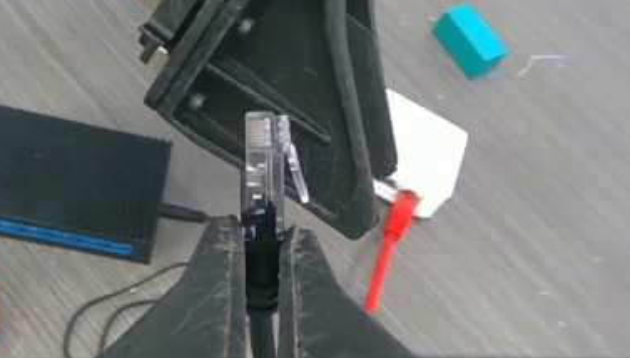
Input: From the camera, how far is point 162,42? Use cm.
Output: The depth is 23.3 centimetres.
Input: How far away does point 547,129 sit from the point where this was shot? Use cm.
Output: Roughly 54.6 centimetres from the viewpoint.
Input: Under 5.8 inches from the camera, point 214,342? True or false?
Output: true
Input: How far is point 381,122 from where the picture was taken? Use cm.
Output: It's roughly 30.0 centimetres from the lens.
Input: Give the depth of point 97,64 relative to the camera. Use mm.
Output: That's 448 millimetres.
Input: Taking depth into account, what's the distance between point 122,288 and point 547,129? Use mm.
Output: 335 millimetres
